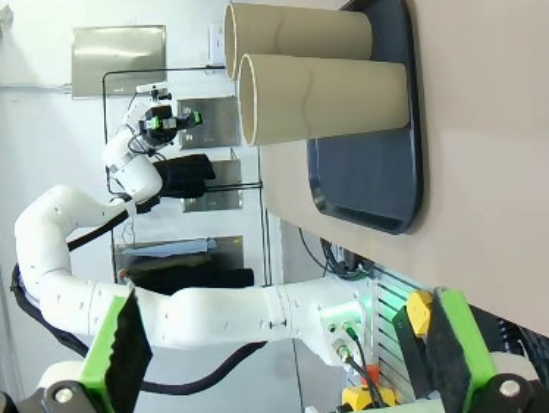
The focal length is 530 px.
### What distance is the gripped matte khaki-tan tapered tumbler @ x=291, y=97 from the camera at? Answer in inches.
Roughly 18.0 inches from the viewpoint.

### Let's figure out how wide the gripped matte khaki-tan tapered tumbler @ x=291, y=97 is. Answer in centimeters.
Approximately 7.0 centimeters.

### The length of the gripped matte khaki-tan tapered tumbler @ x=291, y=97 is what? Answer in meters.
Estimated 0.167 meters.

